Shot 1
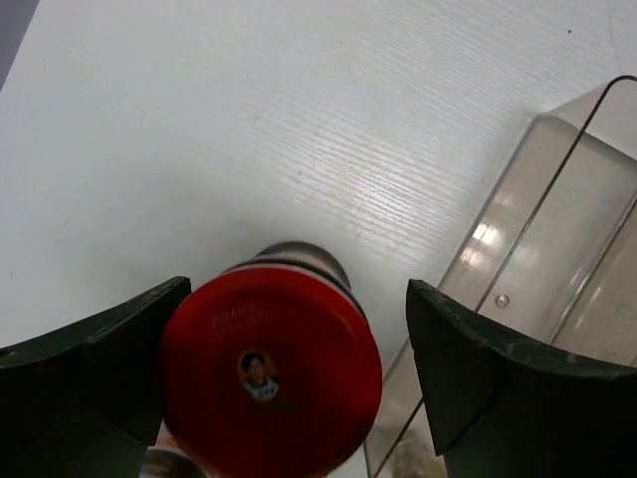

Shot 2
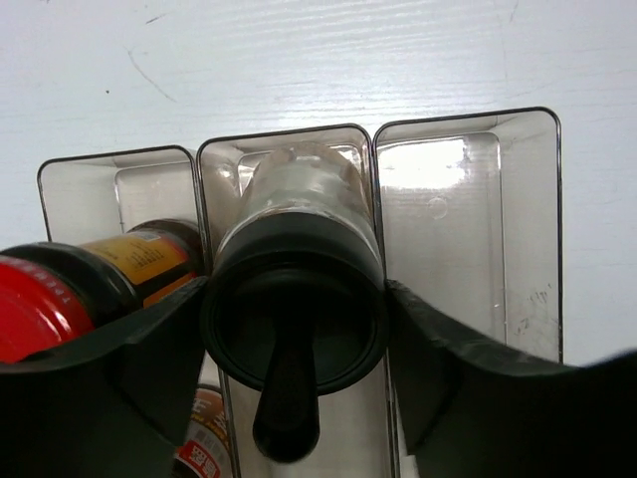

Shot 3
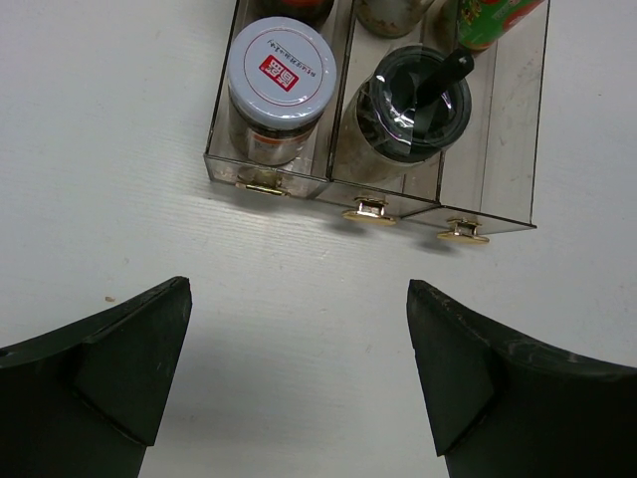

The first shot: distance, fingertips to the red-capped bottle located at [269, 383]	5cm
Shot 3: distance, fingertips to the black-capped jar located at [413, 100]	13cm
